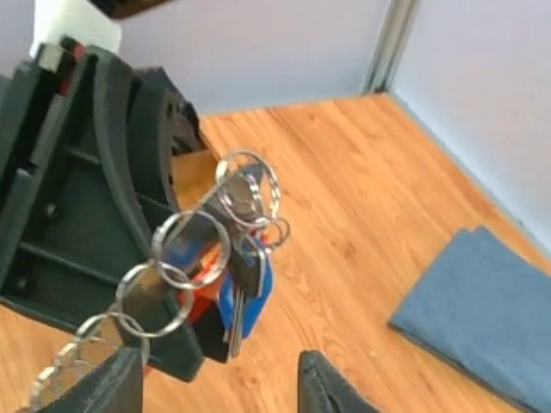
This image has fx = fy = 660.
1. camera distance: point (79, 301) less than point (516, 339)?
yep
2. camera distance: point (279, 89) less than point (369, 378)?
nope
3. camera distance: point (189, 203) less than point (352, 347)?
nope
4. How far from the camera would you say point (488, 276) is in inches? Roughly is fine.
30
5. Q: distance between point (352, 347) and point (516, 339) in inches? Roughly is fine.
7
